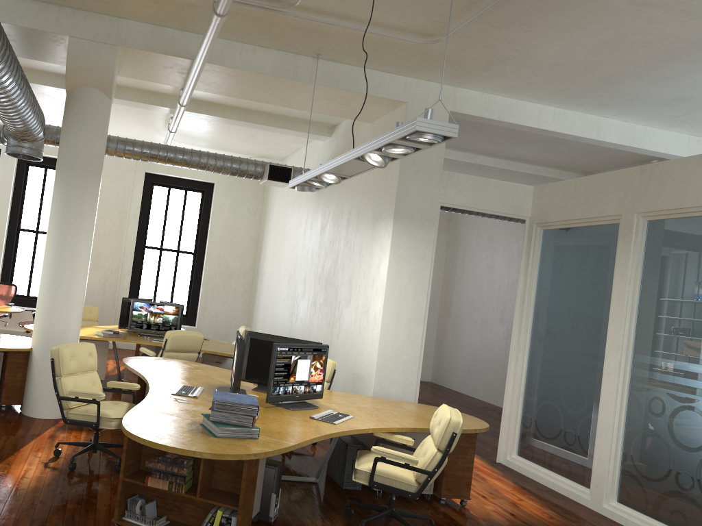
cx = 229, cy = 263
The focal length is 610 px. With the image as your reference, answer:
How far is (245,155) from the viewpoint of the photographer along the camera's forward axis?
12735 mm

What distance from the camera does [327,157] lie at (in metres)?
9.87

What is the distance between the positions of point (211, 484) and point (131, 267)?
31.8 feet

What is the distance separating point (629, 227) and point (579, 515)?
9.25 ft

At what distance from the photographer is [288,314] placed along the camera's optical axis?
1083 centimetres

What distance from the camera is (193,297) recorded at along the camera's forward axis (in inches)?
545

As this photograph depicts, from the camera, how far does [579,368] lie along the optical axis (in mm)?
6481

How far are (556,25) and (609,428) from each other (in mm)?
3849

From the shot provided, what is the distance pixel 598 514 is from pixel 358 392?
267 centimetres

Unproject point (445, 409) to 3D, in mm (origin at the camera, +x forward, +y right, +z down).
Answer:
(4629, 1648, 1120)

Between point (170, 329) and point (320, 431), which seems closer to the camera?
point (320, 431)

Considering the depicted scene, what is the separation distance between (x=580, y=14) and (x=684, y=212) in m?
2.01

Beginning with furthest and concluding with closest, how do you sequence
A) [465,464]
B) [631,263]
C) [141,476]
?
[631,263]
[465,464]
[141,476]

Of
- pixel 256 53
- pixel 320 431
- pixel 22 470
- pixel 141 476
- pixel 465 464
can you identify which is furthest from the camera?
pixel 256 53

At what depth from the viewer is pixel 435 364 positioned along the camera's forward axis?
14.6 m

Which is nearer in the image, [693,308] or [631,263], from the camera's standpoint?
[693,308]

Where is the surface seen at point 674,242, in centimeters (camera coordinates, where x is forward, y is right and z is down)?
(557, 408, -19)

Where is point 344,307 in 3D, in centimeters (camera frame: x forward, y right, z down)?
(827, 156, 61)

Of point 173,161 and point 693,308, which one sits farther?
point 173,161

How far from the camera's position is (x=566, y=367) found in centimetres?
667

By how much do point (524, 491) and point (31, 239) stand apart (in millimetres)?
16322

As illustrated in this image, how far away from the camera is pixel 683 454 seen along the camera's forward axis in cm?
522

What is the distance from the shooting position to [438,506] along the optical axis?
546cm
